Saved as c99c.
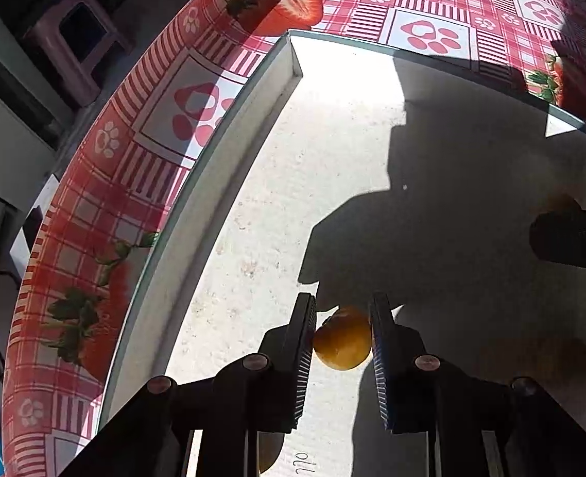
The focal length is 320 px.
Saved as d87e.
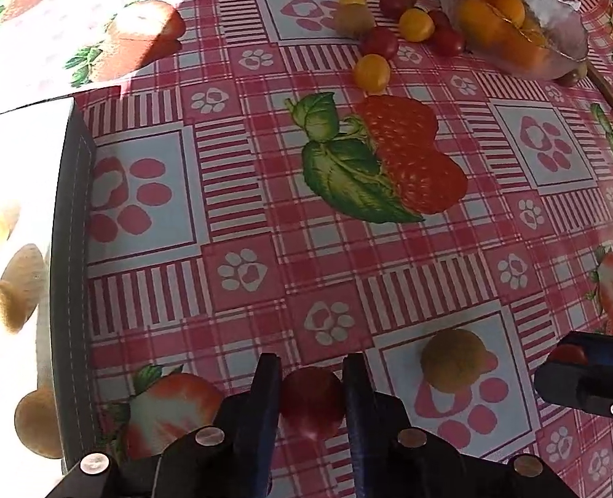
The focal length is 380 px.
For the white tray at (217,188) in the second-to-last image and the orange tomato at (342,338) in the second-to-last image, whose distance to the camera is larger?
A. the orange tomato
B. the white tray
B.
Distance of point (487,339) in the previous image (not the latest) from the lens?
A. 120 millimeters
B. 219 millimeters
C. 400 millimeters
A.
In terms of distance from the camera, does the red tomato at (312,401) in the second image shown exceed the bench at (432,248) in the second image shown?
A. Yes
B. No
B.
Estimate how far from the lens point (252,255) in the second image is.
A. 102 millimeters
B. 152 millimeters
B.
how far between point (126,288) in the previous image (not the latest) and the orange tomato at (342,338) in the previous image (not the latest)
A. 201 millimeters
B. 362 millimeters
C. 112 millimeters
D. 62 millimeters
C.
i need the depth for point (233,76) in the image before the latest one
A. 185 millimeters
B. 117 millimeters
A.
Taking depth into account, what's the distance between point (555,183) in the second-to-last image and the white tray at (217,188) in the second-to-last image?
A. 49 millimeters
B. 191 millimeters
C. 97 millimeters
B.
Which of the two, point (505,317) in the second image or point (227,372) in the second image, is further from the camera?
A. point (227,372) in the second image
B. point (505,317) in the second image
B.
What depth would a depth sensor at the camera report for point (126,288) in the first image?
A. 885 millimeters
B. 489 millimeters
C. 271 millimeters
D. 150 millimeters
D.
